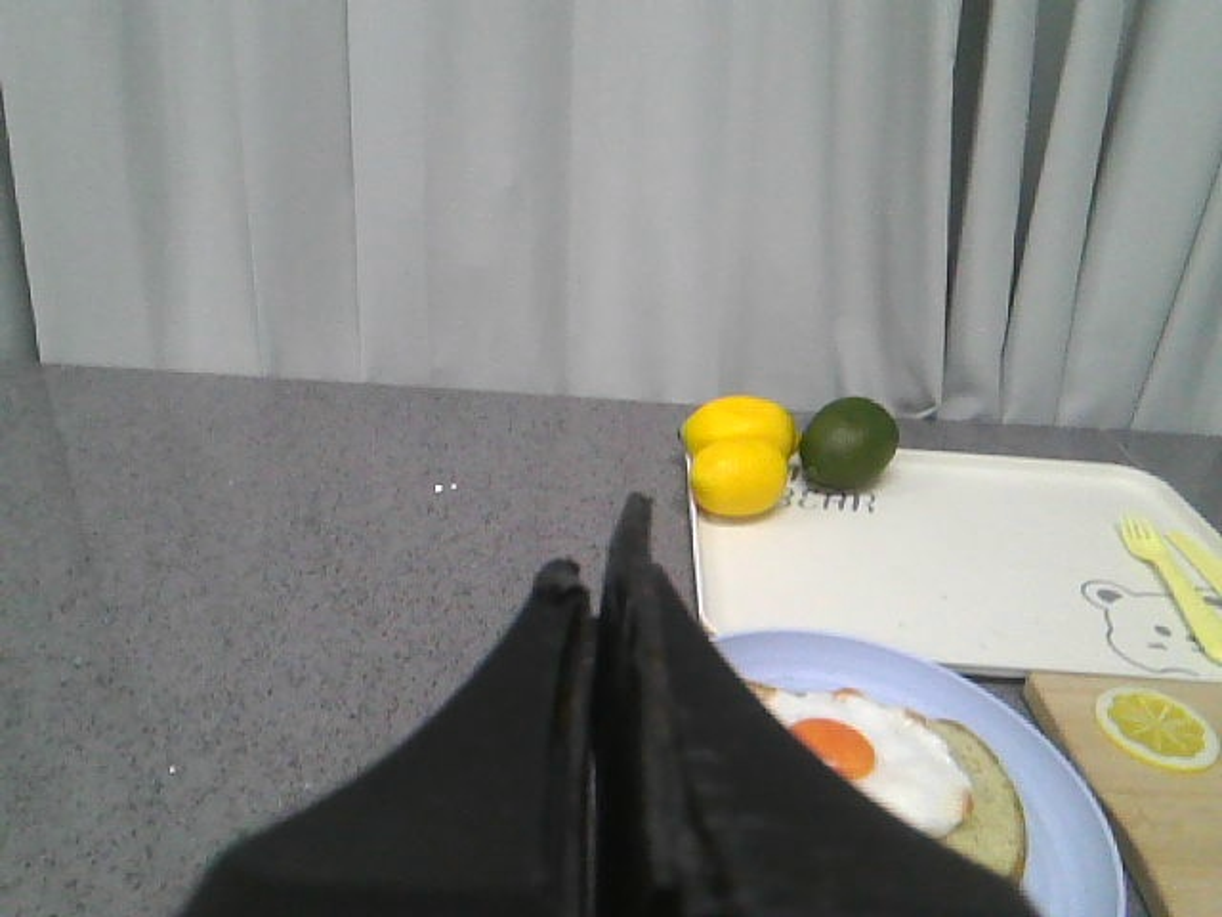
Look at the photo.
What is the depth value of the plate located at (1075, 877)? 39.9 cm
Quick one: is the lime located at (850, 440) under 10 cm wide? Yes
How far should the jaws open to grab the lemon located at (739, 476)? 6.7 cm
